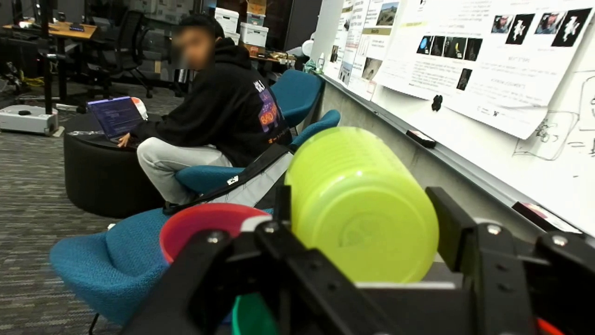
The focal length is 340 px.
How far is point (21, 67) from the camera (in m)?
3.440
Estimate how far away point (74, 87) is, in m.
3.755
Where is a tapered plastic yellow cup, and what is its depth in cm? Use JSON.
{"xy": [362, 208], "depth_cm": 13.9}
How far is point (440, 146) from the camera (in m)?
1.142
